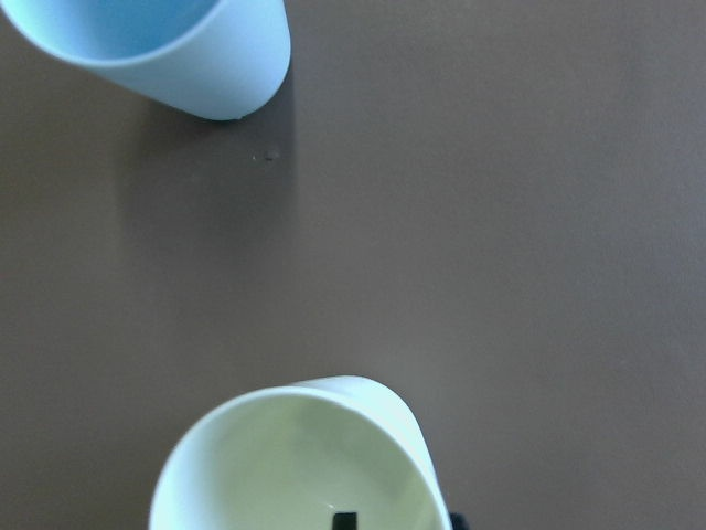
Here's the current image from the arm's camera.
<question>Work out how far the point at (x=96, y=318) is from the camera's viewpoint. (in cm)</question>
<answer>21.9 cm</answer>
<question>What's the camera's distance to the point at (x=313, y=101) (cm)?</question>
<answer>21.1 cm</answer>
<question>Compute the depth of the point at (x=616, y=248) in camera coordinates. (in cm)</question>
<answer>19.8 cm</answer>
<question>Estimate the real-world distance between the point at (x=284, y=154) and the point at (x=237, y=212). (in cm)</question>
<answer>3.1 cm</answer>
<question>Could you estimate how far the point at (x=237, y=212) is from the camera (cm)?</question>
<answer>21.4 cm</answer>
